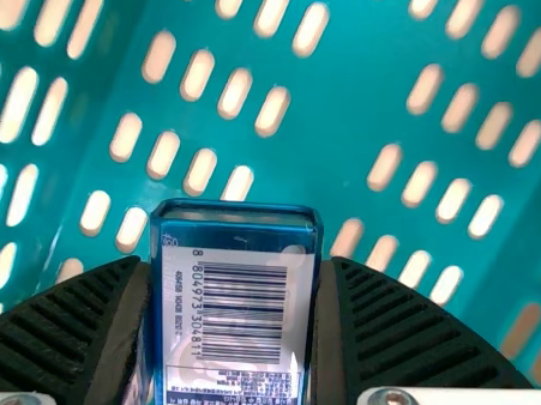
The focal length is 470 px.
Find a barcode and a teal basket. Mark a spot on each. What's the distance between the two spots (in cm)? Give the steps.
Barcode: at (244, 296), depth ≈ 11.2 cm
Teal basket: at (438, 97), depth ≈ 20.5 cm
Gap across the image ≈ 11.0 cm
Depth gap = 20.5 - 11.2 = 9.3 cm
Total distance = √(gap across the image² + depth gap²) = √(11.0² + 9.3²) = 14.4 cm
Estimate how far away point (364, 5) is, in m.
0.197
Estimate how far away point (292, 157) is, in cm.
20.9
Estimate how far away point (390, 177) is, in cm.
21.2
